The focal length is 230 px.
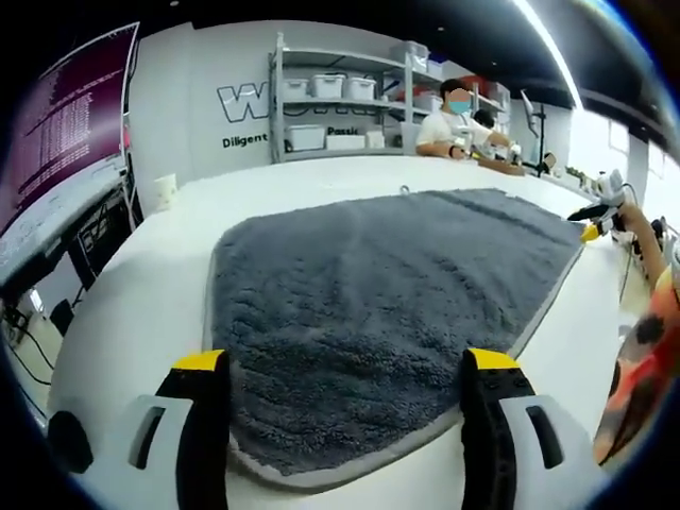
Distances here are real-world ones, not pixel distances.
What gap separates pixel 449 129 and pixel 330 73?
1.816 m

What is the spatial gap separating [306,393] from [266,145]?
2655 mm

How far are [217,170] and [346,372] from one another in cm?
262.2

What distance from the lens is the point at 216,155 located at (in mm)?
2009

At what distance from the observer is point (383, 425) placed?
83mm

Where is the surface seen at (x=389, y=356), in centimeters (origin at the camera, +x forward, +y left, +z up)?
(11.6, -2.5, -5.7)

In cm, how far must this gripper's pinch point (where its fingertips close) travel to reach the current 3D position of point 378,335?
2.5

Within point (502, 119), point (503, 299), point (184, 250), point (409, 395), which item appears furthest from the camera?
point (502, 119)

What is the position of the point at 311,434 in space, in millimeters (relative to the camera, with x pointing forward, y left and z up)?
(79, 15, -82)

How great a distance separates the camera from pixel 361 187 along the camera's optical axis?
19.07 inches

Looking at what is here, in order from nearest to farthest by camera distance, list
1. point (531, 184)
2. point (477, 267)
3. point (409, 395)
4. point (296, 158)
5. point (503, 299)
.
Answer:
point (409, 395) < point (503, 299) < point (477, 267) < point (531, 184) < point (296, 158)

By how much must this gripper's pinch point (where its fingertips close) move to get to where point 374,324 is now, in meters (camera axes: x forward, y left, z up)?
(0.016, -0.022, 0.006)

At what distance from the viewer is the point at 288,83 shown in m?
1.661

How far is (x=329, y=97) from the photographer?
5.811 ft

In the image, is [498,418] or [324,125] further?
[324,125]

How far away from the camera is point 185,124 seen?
162.8 cm

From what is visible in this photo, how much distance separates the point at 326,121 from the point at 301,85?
2.420ft

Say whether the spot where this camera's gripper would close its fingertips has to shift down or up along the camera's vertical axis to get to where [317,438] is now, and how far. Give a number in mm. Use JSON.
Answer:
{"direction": "down", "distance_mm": 32}

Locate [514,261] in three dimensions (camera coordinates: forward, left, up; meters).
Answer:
(0.206, -0.196, -0.008)

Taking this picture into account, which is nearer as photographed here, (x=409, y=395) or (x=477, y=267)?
(x=409, y=395)

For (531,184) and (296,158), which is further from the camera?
(296,158)

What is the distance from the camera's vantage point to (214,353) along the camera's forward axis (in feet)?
0.307

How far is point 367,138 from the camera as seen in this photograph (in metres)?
2.416

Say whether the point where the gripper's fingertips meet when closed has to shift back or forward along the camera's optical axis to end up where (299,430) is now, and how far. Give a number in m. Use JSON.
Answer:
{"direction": "back", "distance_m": 0.045}

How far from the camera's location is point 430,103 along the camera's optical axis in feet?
7.503

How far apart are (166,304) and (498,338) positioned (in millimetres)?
279

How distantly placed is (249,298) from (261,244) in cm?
8.9
